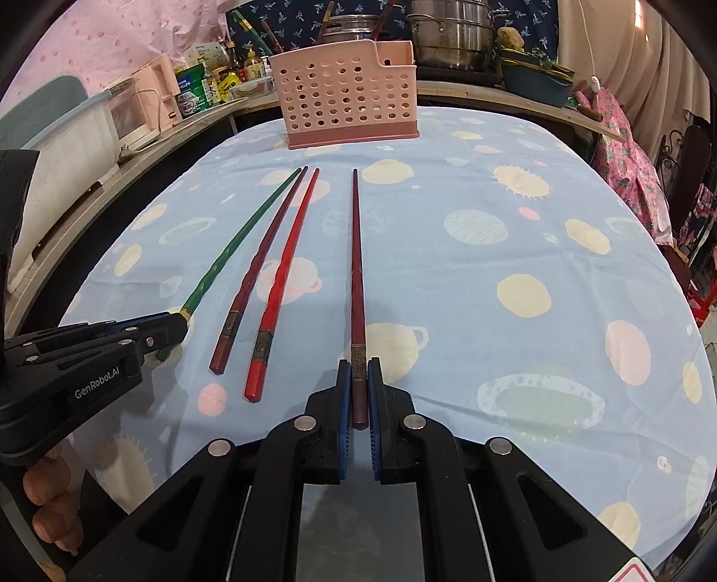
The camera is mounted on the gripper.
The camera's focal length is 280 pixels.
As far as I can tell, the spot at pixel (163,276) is 7.8 in from the camera.
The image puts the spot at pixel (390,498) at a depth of 3.5 in.
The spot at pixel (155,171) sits 18.5 in from the camera.
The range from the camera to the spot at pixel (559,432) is 3.7 in.
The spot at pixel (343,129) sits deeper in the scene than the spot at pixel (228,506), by 10.8 in.
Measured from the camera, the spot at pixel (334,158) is 11.5 in away.
